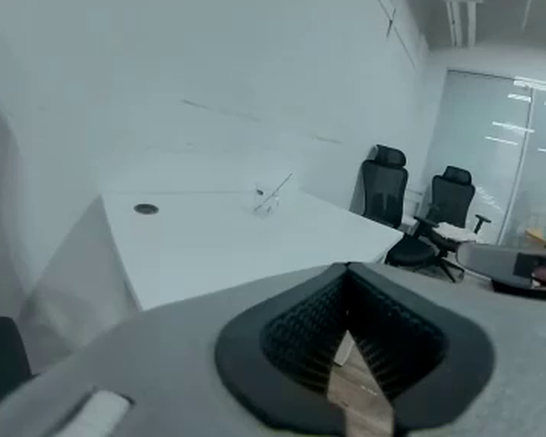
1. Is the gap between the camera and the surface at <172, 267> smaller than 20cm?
No
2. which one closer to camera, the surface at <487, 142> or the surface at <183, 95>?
I'd say the surface at <183, 95>.
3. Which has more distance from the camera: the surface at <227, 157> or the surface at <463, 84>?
I think the surface at <463, 84>.
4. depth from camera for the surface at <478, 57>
That's 149.6cm.
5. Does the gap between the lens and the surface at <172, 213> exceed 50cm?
Yes
